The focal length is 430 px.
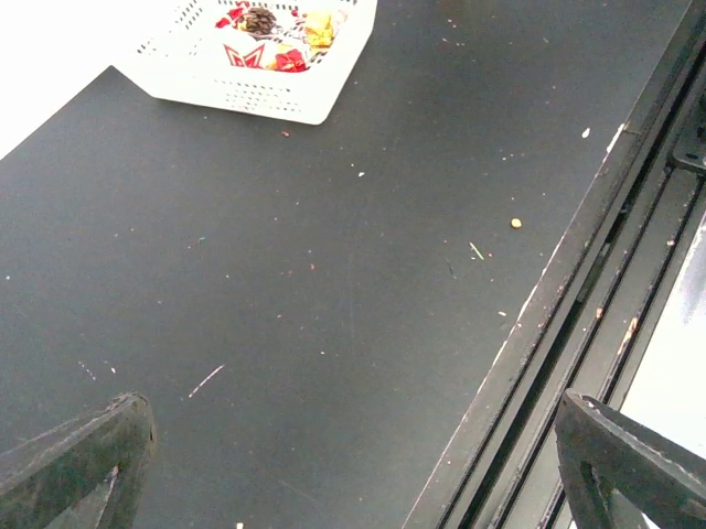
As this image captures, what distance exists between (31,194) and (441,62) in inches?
22.33

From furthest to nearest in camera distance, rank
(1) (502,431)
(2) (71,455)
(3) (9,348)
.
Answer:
(3) (9,348) > (1) (502,431) > (2) (71,455)

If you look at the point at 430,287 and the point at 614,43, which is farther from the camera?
the point at 614,43

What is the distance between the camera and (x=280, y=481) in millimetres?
363

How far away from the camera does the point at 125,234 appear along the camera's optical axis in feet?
1.670

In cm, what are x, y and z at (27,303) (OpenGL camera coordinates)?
(-37.1, -4.1, -48.5)

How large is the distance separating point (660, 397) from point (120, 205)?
1.962 ft

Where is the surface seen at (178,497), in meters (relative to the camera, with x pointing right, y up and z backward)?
(-0.151, -0.198, -0.368)

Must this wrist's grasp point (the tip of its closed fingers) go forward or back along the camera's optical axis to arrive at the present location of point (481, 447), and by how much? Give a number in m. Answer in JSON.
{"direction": "forward", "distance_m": 0.262}

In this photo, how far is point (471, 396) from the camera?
37.2cm

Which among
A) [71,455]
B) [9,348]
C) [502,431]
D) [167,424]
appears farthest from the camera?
[9,348]

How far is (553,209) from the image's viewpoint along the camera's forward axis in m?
0.442

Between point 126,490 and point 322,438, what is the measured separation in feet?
1.013

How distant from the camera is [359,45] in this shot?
1.827ft

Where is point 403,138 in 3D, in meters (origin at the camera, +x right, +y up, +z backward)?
(0.058, 0.154, -0.513)

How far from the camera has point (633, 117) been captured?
0.481m

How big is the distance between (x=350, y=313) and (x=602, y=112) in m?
0.368

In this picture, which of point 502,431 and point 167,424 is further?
point 167,424

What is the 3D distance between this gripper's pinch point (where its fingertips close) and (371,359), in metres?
0.308

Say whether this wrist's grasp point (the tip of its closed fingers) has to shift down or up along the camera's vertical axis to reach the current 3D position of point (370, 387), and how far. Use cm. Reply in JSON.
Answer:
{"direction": "down", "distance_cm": 7.4}

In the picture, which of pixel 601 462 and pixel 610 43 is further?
pixel 610 43

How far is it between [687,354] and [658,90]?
31.5 centimetres

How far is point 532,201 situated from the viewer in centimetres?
45.0

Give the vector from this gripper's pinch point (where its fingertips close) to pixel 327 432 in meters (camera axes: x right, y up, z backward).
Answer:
(-0.024, -0.110, -0.280)

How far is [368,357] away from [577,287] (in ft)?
0.684

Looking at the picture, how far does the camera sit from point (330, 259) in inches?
17.83

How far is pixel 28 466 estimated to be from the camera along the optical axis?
61 mm
